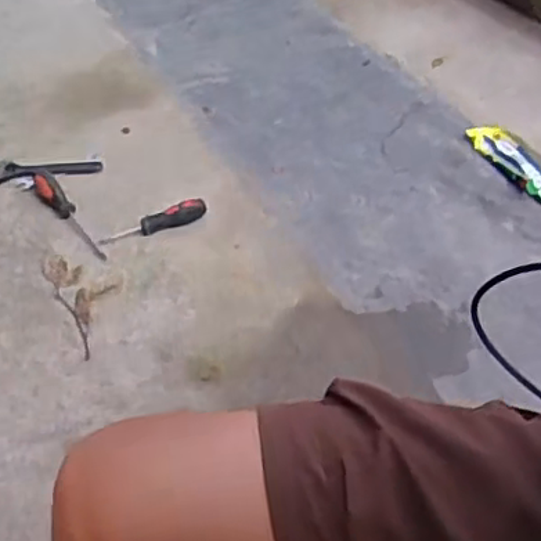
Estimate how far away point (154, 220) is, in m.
1.249
